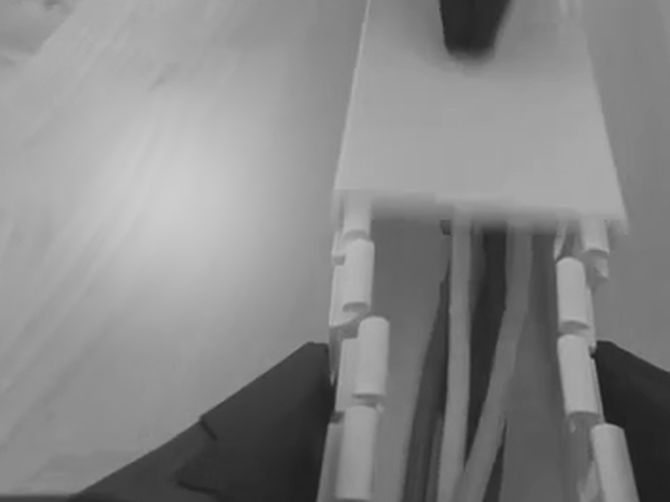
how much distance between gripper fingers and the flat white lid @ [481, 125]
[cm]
The distance from the fingertips to the flat white lid @ [481, 125] is 5 cm.
